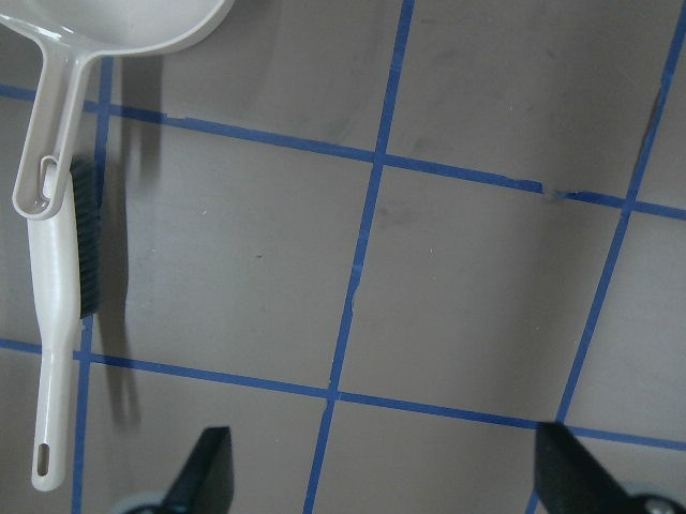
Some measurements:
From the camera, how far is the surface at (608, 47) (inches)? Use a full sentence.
The distance between the lens and the surface at (608, 47) is 16.7 inches.
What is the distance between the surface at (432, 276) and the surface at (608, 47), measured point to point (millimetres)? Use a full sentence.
The surface at (608, 47) lies at a distance from the surface at (432, 276) of about 250 millimetres.
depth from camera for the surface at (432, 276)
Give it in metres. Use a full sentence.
Along the camera's viewing axis, the surface at (432, 276) is 0.468 metres out.
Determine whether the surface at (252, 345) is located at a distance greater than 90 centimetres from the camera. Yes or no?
no
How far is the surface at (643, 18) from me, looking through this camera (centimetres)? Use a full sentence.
The surface at (643, 18) has a depth from the camera of 41.8 centimetres.
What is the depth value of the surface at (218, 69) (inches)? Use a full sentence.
Relative to the camera, the surface at (218, 69) sits at a depth of 16.6 inches.
